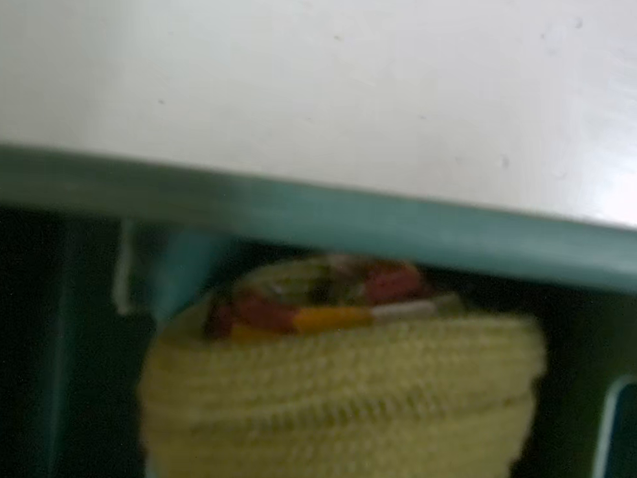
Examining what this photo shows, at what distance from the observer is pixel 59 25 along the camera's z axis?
13.2 centimetres

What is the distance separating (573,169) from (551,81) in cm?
2.3

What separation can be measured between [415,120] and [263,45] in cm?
4.7

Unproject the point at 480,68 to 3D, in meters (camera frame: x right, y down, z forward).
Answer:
(0.045, -0.043, 0.117)

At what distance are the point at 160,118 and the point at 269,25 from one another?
0.129ft

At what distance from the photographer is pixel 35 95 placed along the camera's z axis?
13.3 centimetres

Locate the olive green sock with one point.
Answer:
[339, 443]

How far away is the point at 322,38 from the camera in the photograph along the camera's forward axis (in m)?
0.122

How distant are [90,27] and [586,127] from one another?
0.140 metres

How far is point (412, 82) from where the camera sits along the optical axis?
0.392 feet

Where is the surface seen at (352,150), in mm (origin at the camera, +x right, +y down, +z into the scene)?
(10, -23, 122)

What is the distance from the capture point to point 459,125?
118mm

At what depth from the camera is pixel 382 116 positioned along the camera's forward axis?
0.121 metres

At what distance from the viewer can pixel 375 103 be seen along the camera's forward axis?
0.121 metres

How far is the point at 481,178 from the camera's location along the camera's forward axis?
11.8 centimetres
